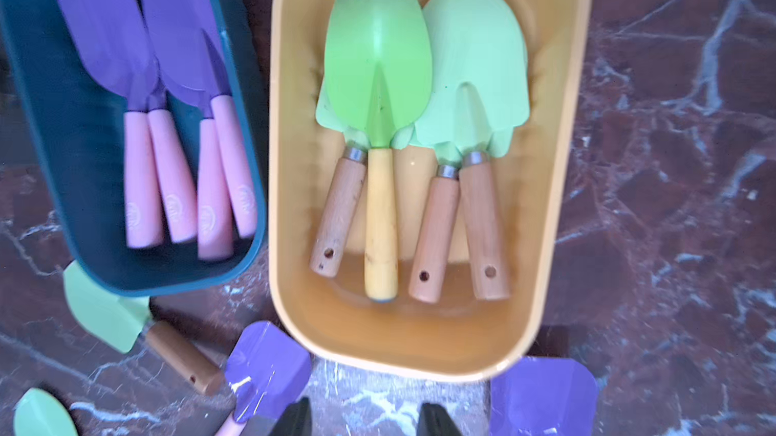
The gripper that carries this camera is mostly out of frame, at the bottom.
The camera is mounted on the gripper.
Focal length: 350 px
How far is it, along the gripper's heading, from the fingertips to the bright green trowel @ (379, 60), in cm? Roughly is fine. 18 centimeters.
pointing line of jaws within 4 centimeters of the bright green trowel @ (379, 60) No.
